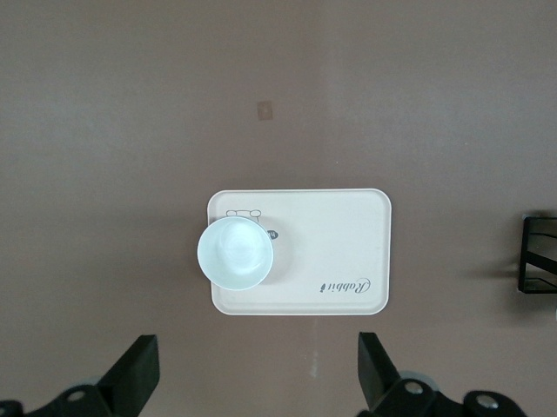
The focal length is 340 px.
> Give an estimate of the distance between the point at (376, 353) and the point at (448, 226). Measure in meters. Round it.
0.50 m
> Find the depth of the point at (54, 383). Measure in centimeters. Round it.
64 cm
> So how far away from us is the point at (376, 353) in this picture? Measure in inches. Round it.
5 in
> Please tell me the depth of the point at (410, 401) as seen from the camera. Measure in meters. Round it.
0.10 m
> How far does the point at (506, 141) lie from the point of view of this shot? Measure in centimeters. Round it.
54 cm
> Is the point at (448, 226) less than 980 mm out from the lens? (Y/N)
Y
